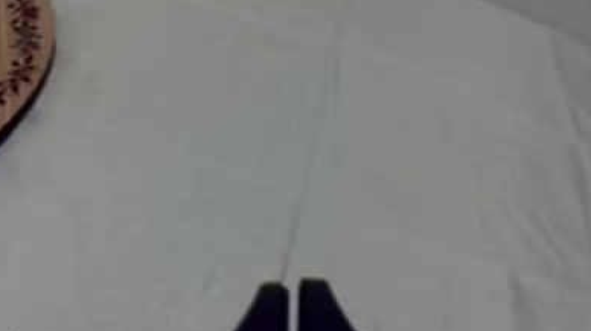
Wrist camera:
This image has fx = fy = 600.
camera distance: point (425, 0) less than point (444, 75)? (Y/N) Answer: N
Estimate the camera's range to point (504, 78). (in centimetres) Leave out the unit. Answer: 50.5
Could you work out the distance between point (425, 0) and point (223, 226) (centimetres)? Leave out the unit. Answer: 35.3
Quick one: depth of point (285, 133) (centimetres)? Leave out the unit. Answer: 38.9
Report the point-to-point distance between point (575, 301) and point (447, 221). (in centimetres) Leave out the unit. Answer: 9.9
